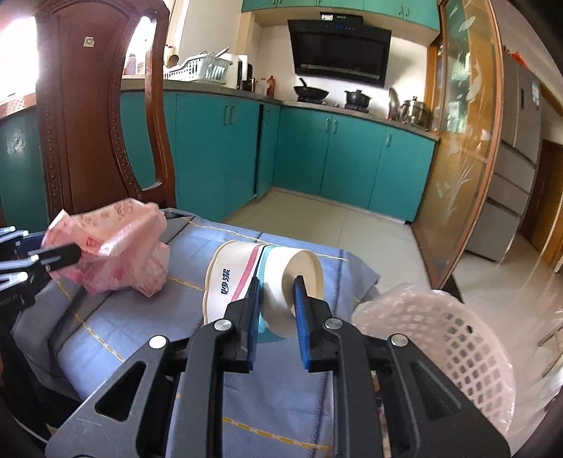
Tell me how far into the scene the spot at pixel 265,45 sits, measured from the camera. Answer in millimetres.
Roughly 1743 mm
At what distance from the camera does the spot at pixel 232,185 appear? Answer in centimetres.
Roughly 125.6 cm
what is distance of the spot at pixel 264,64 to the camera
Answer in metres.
Roughly 1.847 m
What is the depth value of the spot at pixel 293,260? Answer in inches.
Roughly 4.8 in
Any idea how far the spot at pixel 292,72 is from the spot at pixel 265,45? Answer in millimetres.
Roughly 493 mm
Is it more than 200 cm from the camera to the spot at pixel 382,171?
Nope
